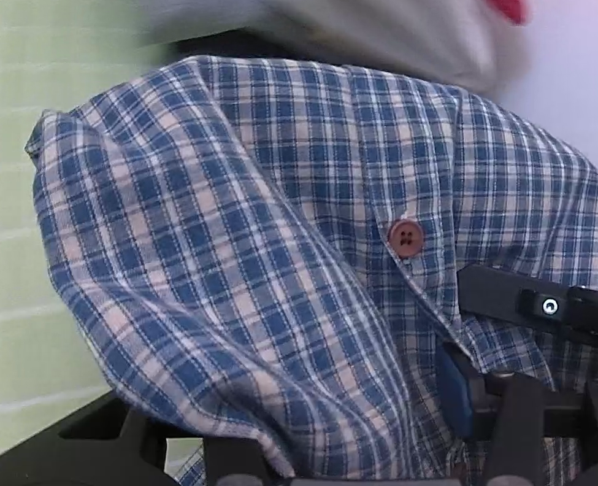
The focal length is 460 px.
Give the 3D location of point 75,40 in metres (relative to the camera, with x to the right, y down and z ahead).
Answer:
(-0.218, -0.185, 0.366)

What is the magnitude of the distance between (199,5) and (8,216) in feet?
0.66

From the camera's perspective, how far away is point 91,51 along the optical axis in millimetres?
369

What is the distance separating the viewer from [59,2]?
37.7 cm

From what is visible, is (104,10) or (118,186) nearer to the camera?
(118,186)

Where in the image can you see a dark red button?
(403,237)

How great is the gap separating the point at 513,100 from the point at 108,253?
44.5 centimetres

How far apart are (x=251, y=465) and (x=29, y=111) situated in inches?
13.56

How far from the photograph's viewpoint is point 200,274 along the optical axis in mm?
100

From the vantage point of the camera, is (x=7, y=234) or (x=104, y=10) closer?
(x=7, y=234)

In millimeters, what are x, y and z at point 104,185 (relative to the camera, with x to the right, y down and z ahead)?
(-44, -13, 97)

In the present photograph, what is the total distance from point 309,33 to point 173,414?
12.32 inches

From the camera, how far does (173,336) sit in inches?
3.24

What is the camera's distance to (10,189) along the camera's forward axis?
271mm

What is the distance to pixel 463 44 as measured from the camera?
32.8 centimetres

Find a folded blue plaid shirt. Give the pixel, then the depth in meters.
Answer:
(276,240), 0.104 meters

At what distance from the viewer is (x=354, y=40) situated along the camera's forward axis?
1.058ft

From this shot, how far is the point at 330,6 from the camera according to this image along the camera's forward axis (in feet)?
0.96
